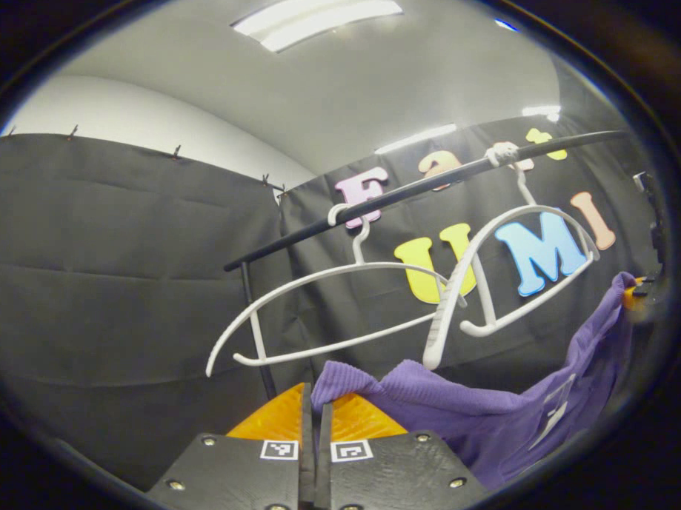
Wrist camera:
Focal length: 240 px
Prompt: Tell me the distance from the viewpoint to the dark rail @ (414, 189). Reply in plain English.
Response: About 0.272 meters from the camera.

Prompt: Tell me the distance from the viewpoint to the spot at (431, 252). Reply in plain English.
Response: About 0.914 meters from the camera.

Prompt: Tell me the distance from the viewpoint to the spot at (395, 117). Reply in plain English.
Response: About 2.203 meters from the camera.

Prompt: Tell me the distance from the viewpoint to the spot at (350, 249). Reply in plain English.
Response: About 1.064 meters from the camera.

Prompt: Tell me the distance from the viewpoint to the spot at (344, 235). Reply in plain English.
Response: About 1.106 meters from the camera.

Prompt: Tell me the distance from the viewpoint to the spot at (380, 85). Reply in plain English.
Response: About 1.672 meters from the camera.

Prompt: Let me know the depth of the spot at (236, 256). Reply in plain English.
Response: Roughly 0.934 meters.

